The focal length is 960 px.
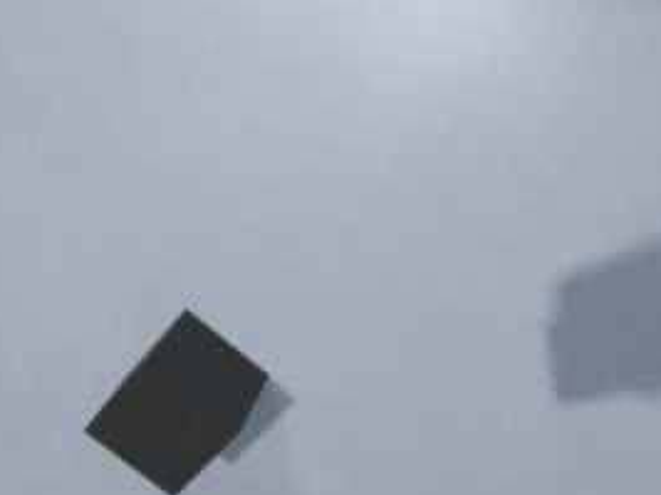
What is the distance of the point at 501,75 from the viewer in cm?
26.0

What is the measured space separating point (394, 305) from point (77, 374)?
11.1 cm

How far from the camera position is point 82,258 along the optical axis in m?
0.308

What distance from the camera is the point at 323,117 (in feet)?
0.902

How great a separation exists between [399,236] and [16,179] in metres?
0.118

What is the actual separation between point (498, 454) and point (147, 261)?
5.00 inches

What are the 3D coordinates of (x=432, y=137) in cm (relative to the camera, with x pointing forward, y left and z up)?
(27.0, -2.9, 3.1)

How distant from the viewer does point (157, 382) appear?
279mm

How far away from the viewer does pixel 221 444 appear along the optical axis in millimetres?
283

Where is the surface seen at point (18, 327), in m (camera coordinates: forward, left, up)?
(0.323, 0.101, -0.027)

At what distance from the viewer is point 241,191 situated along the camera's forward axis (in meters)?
0.289

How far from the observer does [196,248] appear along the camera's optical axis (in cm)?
29.9

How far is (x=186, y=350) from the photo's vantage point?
0.959ft

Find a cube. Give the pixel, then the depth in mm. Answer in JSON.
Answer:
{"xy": [179, 404], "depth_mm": 280}
